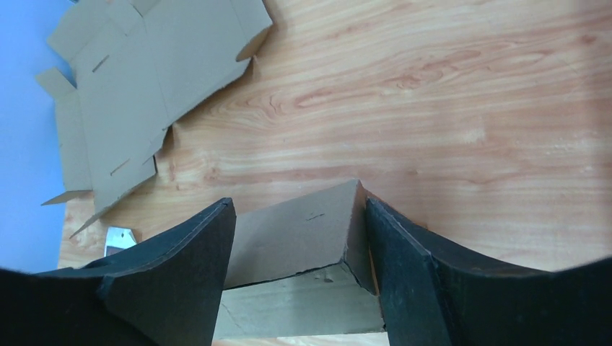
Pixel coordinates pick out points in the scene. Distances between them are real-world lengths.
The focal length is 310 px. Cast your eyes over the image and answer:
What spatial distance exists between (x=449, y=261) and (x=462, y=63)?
0.294m

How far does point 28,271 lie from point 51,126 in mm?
307

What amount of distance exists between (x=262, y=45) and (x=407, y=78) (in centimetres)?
21.7

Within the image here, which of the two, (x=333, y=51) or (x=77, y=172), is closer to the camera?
(x=333, y=51)

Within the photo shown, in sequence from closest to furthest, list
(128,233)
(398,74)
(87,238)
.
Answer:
(398,74)
(128,233)
(87,238)

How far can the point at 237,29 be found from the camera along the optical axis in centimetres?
46.7

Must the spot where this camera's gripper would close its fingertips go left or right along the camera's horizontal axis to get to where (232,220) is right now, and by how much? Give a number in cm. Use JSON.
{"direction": "left", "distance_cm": 2.6}

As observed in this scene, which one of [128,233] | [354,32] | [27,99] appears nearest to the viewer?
[354,32]

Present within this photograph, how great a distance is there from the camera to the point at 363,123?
1.149 feet

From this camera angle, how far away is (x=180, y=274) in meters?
0.083

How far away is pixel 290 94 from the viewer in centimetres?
40.6

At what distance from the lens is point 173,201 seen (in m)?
0.482

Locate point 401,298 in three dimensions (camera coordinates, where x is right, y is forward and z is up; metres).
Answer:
(0.032, 0.100, -0.041)

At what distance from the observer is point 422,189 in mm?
310

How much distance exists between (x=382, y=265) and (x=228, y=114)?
37.9cm

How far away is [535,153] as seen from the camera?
0.269m

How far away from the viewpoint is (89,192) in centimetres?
59.7

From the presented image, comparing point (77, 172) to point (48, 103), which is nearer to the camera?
point (77, 172)

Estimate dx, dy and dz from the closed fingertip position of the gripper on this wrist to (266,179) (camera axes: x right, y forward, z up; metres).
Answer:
(-0.041, 0.254, 0.008)

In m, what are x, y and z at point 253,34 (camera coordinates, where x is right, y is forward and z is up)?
(-0.068, 0.429, 0.191)

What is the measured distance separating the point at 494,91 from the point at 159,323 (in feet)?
1.073

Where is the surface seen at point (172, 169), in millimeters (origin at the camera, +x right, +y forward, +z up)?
(-208, 495, 4)

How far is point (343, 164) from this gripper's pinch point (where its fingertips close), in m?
0.213

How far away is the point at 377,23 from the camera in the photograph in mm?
361

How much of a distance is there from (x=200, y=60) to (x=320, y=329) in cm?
46.9

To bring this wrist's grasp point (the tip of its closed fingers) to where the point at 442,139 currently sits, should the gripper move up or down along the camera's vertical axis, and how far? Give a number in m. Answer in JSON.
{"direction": "up", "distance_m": 0.050}

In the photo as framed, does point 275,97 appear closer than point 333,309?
No
